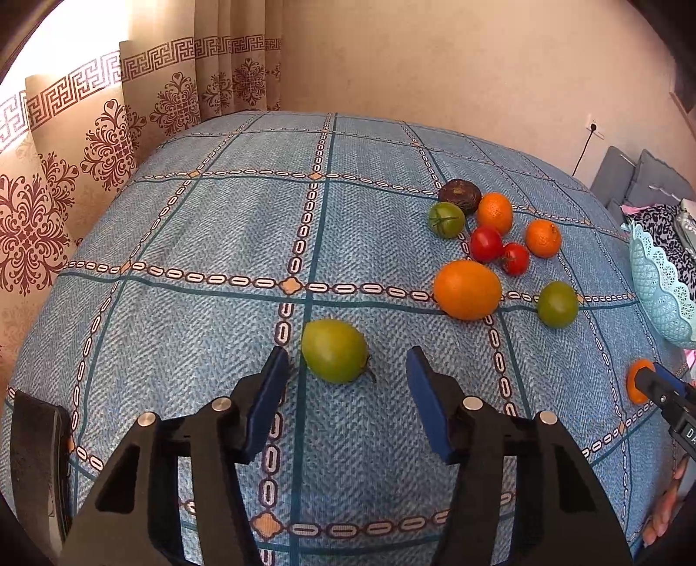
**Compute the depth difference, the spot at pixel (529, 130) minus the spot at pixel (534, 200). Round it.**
by 0.59 metres

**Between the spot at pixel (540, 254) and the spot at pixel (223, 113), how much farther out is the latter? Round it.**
0.30 metres, approximately.

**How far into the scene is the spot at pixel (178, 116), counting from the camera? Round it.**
0.35 metres.

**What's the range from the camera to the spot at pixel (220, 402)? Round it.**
Roughly 0.07 metres from the viewpoint.

